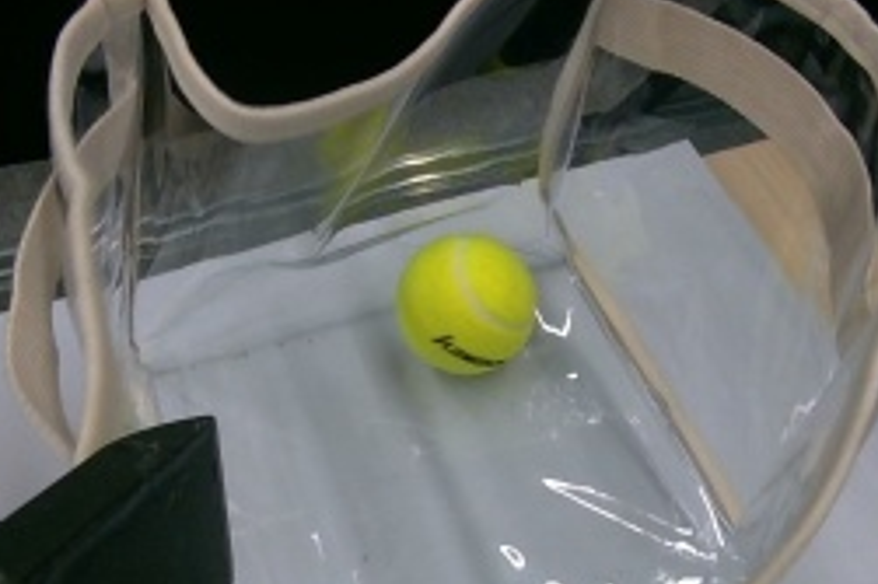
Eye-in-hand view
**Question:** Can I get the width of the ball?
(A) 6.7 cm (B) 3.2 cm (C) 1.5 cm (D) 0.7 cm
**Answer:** A

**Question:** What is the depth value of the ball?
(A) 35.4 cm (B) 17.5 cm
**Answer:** A

